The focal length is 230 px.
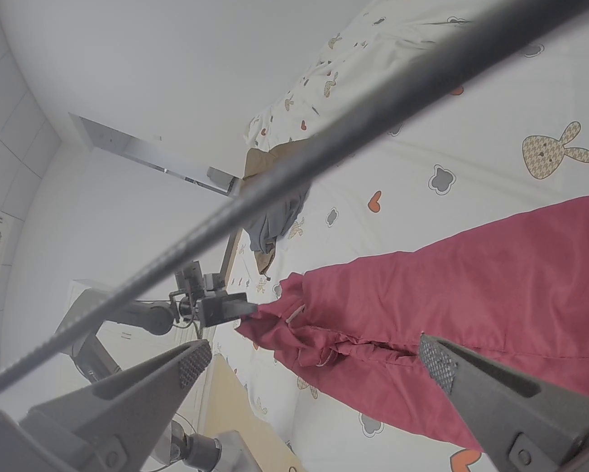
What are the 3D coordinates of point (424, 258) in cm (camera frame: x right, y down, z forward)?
(15.7, 2.8, 25.8)

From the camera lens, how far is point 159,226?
307.4 centimetres

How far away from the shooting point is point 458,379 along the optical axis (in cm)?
6.3

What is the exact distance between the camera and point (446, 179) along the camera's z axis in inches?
11.44

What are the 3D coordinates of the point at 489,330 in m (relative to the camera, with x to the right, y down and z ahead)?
(0.175, 0.089, 0.164)

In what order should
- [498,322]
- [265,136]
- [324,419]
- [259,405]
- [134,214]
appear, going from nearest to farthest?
[498,322], [324,419], [259,405], [265,136], [134,214]

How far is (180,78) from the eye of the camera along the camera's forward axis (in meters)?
1.26

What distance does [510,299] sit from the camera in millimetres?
148

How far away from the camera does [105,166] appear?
112.45 inches

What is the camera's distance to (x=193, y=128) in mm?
1781

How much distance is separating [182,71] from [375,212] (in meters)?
1.51

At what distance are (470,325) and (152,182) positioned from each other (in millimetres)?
3867

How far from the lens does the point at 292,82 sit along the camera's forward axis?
3.750ft

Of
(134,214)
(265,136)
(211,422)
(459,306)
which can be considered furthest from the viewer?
(134,214)

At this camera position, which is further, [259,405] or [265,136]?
[265,136]

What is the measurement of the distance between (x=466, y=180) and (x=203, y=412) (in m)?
3.34

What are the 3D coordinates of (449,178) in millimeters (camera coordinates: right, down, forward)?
(218, -80, 286)

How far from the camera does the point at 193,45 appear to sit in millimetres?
999

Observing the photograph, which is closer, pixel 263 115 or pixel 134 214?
pixel 263 115

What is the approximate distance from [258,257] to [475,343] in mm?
773

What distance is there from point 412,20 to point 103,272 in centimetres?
359.3

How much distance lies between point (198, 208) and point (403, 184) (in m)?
3.49

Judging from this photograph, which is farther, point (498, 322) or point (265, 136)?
point (265, 136)
